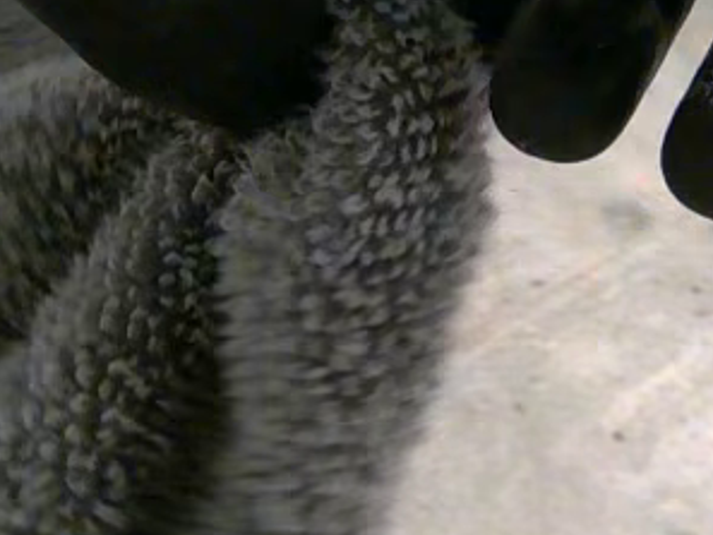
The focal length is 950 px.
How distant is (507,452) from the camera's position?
64.3 cm

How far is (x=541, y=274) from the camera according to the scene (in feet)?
2.453

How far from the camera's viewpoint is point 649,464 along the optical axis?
2.147ft

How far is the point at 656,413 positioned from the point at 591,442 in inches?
2.39

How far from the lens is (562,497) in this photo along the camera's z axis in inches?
24.76

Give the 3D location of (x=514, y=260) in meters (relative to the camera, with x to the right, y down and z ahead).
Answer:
(0.127, -0.006, 0.754)

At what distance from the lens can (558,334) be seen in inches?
27.99

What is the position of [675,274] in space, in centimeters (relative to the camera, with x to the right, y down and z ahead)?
(26.5, 0.6, 76.9)

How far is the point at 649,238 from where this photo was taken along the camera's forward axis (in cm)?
79.1

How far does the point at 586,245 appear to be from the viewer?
30.46 inches

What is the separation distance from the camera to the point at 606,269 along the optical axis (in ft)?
2.497

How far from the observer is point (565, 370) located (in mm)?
693

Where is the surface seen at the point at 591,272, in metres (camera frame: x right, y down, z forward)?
(0.191, 0.004, 0.757)
